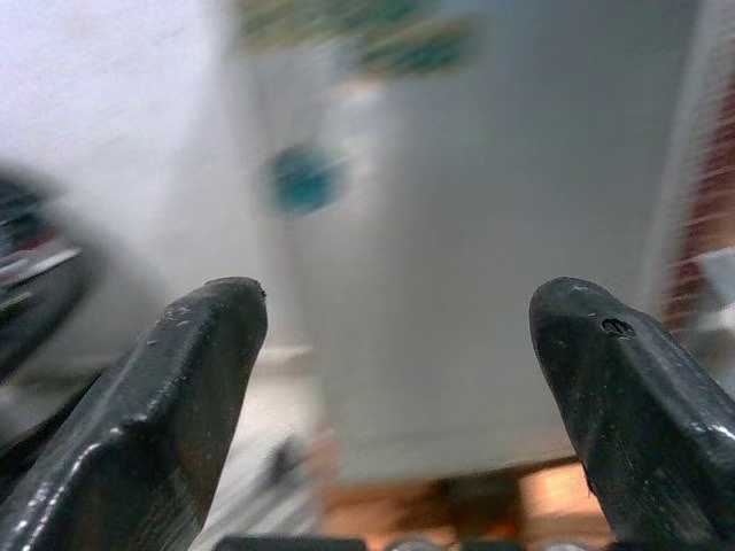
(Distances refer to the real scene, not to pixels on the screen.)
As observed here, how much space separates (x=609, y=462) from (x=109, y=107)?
3.074 ft

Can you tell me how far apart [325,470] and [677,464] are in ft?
2.57

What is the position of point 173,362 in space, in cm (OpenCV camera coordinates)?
(-2.8, 1.2, 6.5)

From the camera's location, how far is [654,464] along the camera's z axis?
0.06 metres

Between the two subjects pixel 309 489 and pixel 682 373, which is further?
pixel 309 489

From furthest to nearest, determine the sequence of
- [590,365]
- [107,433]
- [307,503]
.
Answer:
[307,503], [590,365], [107,433]

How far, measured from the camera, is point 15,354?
78.3cm

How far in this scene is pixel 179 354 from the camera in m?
0.07

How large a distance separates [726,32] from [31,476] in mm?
478

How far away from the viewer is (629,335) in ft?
0.23

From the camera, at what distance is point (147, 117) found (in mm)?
802

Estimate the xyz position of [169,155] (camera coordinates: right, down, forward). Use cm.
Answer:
(-36.5, -22.0, 83.1)

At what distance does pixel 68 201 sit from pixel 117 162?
145mm

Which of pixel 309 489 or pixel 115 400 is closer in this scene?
pixel 115 400

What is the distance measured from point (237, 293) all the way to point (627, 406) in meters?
0.07

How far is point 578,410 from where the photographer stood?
0.275ft

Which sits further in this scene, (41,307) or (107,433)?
(41,307)

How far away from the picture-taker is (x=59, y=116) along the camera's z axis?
81.8 centimetres

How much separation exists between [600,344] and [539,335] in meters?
0.02

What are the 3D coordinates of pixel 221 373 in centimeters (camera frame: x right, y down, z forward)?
(-2.5, 1.6, 7.6)

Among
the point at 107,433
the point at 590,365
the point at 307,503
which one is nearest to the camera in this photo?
the point at 107,433

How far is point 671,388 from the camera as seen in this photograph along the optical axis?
0.06 m

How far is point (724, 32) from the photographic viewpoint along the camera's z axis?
0.35 m
